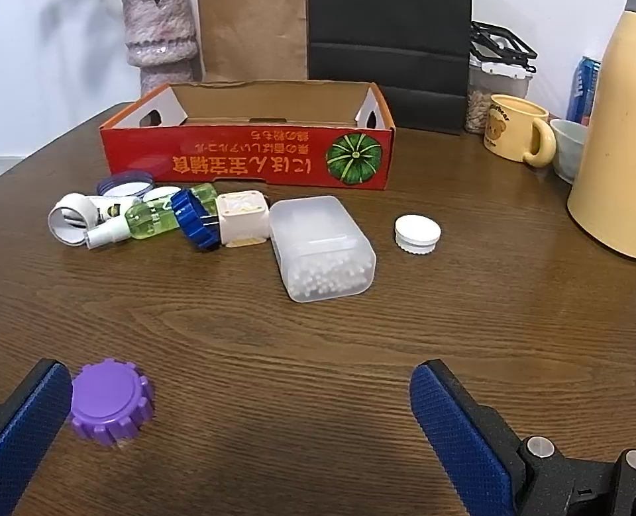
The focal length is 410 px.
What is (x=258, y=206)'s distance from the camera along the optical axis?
0.334 meters

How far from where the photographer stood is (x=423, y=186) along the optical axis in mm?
448

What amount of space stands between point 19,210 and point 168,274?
250mm

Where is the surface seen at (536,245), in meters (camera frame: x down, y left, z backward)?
(-0.010, -0.219, -0.364)

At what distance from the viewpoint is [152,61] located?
59.3 cm

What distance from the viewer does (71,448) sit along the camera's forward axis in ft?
0.590

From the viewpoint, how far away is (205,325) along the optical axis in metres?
0.267

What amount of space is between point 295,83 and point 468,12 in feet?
0.957

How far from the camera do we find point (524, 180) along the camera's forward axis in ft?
1.586

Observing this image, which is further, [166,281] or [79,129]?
[79,129]

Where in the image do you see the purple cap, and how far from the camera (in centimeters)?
[110, 402], 19.1 centimeters

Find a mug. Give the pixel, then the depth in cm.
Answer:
[516, 135], 51.2 cm

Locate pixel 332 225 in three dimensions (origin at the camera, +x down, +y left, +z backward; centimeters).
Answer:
(-2.4, -1.1, -29.8)

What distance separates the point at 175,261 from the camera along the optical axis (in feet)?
1.051

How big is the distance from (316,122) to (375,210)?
0.269m

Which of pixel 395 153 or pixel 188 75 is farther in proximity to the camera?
pixel 188 75

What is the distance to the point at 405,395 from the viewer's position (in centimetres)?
23.2

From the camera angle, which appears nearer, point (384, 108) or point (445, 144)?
point (384, 108)

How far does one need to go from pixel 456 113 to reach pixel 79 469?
0.637 metres
